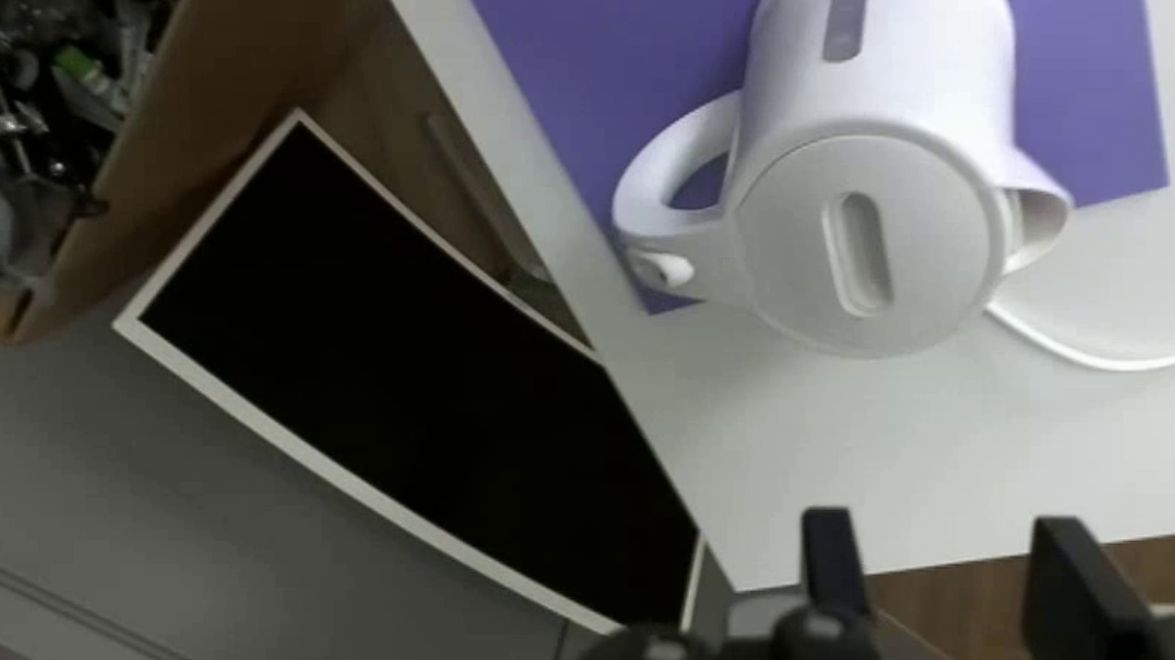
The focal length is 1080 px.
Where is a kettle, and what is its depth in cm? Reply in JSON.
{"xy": [874, 75], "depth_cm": 41.7}
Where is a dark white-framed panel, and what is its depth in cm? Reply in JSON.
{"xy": [392, 385], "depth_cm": 126.3}
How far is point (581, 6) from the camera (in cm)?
56.7
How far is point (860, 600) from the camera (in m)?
0.139
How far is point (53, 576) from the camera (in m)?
1.057
